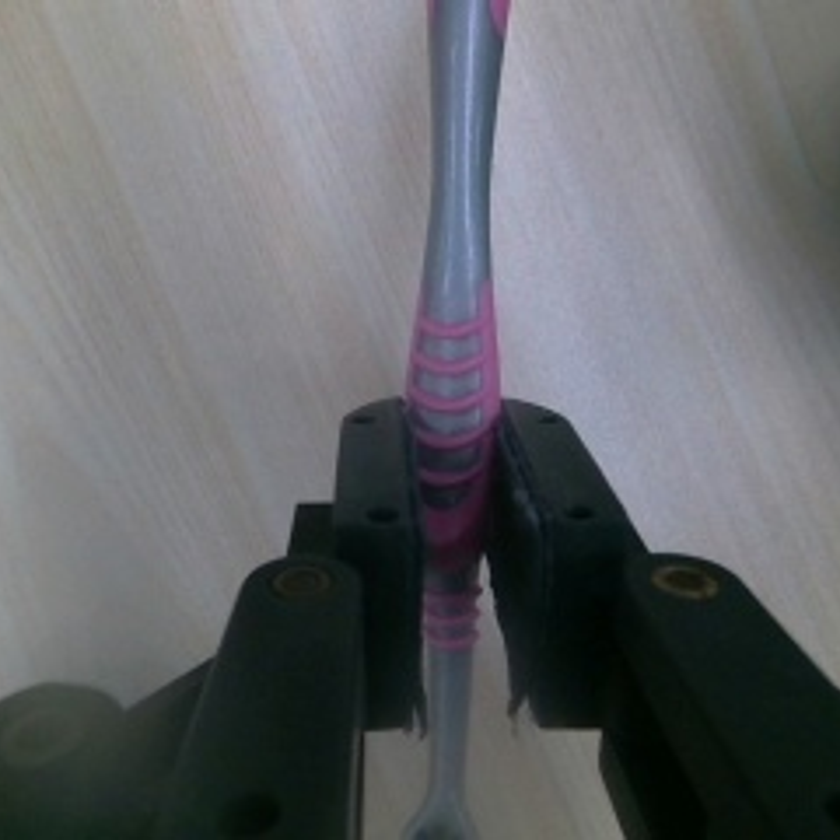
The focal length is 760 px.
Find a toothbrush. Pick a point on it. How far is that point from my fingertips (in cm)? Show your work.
Where the fingertips would meet: at (443, 478), depth ≈ 11.2 cm
Toothbrush: at (453, 341), depth ≈ 9.0 cm
Forward = object depth - fingertip depth = 9.0 - 11.2 = -2.2 cm
Right of the fingertips ≈ -0.1 cm
Down from the fingertips ≈ -1.8 cm
Distance = sqrt(forward^2 + right^2 + down^2) = sqrt((-2.2)^2 + (-0.1)^2 + (-1.8)^2) = 2.8 cm
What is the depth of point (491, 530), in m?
0.098
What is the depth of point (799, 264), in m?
0.146
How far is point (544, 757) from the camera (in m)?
0.155
